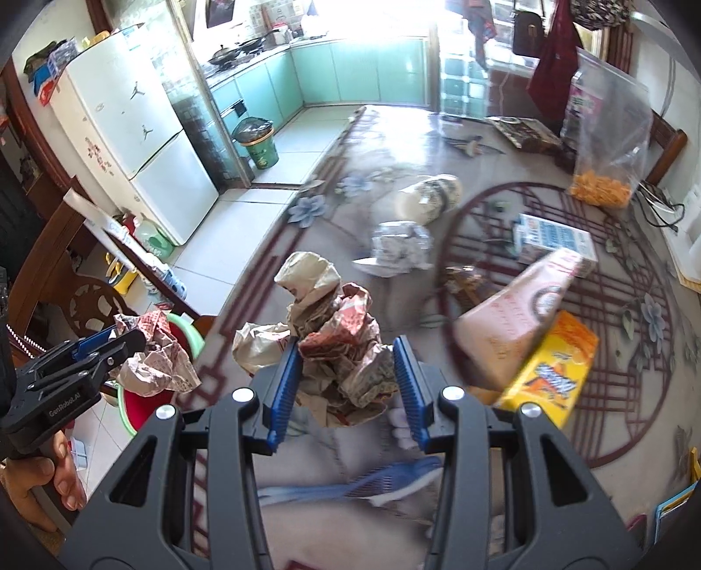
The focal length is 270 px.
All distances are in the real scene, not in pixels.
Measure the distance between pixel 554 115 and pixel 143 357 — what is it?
123.7 centimetres

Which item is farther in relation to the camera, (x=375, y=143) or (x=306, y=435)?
(x=375, y=143)

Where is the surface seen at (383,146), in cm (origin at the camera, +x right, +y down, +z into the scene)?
(6.4, -23.9, 46.0)

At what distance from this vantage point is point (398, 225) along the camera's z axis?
0.271 meters

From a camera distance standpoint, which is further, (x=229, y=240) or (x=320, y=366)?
(x=229, y=240)

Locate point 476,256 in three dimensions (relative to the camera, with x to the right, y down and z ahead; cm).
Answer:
(15.5, -2.2, 30.2)

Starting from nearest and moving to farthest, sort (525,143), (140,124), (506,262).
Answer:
(506,262)
(525,143)
(140,124)

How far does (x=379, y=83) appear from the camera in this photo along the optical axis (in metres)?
2.032

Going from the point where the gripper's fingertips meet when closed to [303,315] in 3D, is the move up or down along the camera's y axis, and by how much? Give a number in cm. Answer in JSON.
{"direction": "up", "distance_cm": 1.8}

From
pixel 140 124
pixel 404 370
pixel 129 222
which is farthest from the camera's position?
pixel 129 222

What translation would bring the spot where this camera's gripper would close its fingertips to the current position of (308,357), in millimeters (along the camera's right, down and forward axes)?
(-19, -1, -17)

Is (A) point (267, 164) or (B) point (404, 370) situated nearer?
(B) point (404, 370)

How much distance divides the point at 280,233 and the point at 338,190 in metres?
0.113

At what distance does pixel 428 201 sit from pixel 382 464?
0.944ft

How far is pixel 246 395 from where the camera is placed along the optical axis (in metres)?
0.073

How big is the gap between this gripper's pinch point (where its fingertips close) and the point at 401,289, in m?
0.175

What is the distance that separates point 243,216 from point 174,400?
1.488 meters

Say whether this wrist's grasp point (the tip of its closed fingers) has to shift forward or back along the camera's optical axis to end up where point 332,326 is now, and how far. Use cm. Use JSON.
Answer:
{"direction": "back", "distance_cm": 1.8}

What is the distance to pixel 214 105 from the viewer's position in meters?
1.224

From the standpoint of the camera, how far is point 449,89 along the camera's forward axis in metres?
0.844

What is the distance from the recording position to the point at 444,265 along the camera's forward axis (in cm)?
30.2

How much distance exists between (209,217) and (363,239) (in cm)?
166.4

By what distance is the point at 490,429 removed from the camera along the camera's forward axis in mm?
61

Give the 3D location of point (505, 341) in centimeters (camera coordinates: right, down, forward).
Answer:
(13.0, 5.5, 19.1)

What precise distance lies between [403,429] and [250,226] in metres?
1.502

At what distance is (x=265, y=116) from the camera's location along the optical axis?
1979mm

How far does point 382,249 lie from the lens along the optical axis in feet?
0.893
